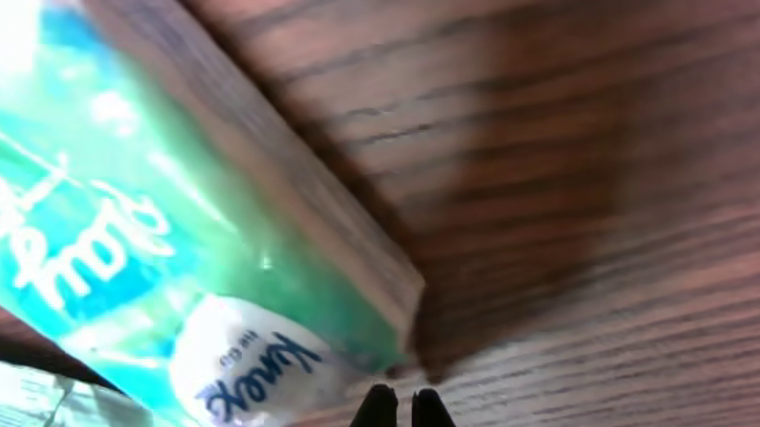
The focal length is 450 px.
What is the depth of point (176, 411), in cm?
7.9
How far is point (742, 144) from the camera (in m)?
0.072
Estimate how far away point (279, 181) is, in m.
0.071
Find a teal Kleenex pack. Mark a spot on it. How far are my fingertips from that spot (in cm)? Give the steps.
Where the fingertips would meet: at (413, 411), depth ≈ 9.5 cm
Teal Kleenex pack: at (156, 264), depth ≈ 6.9 cm
Ahead = object depth − fingertip depth = 6.9 − 9.5 = -2.6 cm
Right of the fingertips ≈ -4.0 cm
Down from the fingertips ≈ -3.2 cm
Distance = √(ahead² + right² + down²) = √((-2.6)² + (-4.0)² + (-3.2)²) = 5.7 cm
